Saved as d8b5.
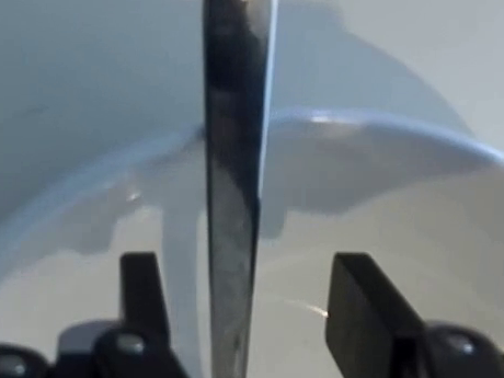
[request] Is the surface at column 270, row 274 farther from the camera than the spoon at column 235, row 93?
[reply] yes
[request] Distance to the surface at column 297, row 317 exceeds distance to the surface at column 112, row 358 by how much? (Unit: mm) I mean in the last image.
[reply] 107 millimetres
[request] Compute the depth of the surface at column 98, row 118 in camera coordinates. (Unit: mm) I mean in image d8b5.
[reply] 211 millimetres
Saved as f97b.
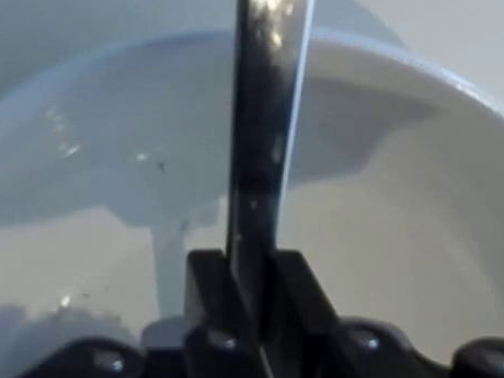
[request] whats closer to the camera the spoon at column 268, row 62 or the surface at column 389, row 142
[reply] the spoon at column 268, row 62
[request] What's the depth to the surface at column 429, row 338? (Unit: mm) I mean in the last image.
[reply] 232 millimetres
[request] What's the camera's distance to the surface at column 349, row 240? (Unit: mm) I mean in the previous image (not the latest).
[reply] 227 millimetres
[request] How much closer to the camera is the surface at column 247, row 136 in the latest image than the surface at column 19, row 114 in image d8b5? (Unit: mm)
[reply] 43 millimetres
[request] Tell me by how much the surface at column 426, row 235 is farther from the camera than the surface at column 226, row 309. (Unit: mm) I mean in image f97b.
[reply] 87 millimetres
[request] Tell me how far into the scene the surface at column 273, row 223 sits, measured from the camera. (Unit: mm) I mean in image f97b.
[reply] 170 millimetres
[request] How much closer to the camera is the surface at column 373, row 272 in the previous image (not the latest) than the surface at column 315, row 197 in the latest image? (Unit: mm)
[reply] 64 millimetres
